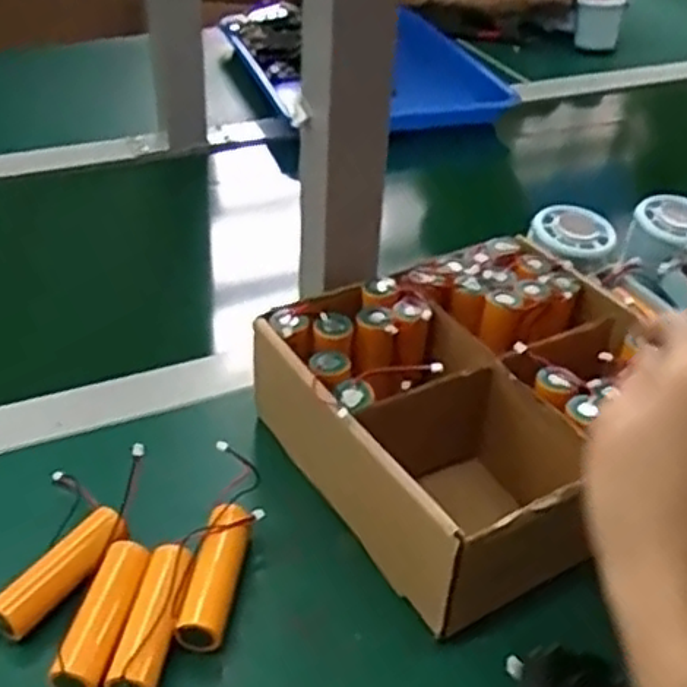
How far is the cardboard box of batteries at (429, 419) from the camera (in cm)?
47.8
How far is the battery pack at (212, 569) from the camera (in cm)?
41.1
